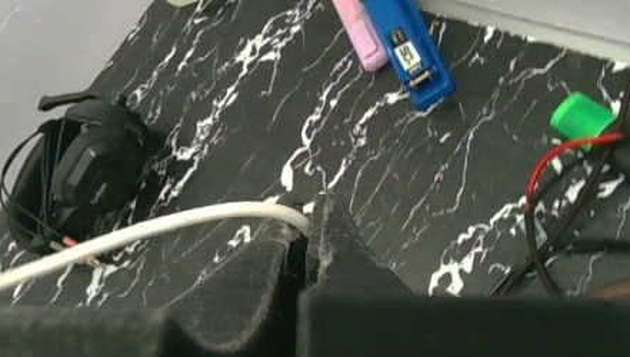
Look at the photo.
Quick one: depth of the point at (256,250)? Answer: It's about 0.104 m away.
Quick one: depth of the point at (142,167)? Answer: It's about 0.602 m away.
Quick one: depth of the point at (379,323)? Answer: It's about 0.033 m away.
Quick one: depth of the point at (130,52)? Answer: It's about 0.749 m away.
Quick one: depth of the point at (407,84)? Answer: It's about 0.430 m away.
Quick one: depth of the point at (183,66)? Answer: It's about 0.666 m away.
